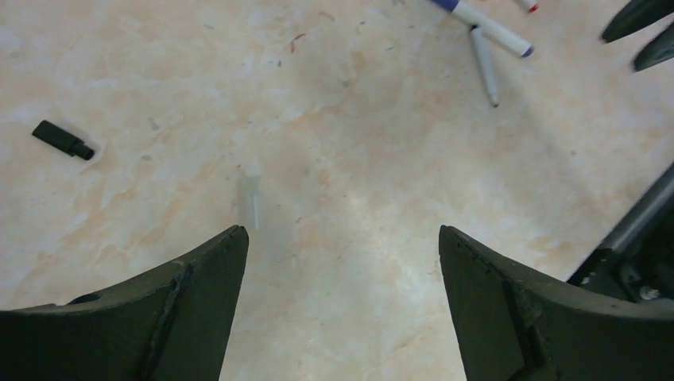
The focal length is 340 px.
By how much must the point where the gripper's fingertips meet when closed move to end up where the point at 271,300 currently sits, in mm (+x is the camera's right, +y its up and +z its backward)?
(-52, -60, -99)

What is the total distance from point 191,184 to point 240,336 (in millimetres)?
113

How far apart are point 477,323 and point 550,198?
0.918ft

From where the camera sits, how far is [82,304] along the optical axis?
0.224 feet

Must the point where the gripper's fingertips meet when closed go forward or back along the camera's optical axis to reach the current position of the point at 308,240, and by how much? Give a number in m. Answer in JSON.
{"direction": "forward", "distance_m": 0.114}

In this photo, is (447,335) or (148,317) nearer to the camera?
(148,317)

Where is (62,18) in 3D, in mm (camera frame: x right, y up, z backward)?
(-201, 124, -244)

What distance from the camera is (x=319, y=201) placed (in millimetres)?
271

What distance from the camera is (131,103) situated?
0.246 m

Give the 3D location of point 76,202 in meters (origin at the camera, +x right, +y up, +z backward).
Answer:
(-0.178, -0.008, -0.227)

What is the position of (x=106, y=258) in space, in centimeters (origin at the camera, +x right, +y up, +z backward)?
(-15.6, -4.5, -22.6)

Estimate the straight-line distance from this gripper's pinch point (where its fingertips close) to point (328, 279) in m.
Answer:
0.123

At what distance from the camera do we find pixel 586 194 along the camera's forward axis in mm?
344

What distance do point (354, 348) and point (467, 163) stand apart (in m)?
0.187

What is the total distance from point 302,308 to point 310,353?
33 millimetres

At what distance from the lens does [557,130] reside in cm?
34.9

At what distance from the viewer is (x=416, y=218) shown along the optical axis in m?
0.290

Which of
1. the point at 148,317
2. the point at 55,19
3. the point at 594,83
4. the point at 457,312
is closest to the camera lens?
the point at 148,317

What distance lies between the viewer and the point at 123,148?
0.240 m

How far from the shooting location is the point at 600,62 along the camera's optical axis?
38.5 cm

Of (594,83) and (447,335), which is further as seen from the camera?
(594,83)

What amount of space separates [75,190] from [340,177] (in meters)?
0.185

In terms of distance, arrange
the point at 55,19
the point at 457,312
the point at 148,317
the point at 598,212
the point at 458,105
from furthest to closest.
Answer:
the point at 598,212 > the point at 458,105 > the point at 55,19 > the point at 457,312 > the point at 148,317

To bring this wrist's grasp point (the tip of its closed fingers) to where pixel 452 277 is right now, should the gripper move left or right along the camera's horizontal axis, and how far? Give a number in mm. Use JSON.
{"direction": "right", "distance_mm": 41}

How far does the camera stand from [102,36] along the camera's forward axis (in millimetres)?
249

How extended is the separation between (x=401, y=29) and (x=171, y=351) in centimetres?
31.9
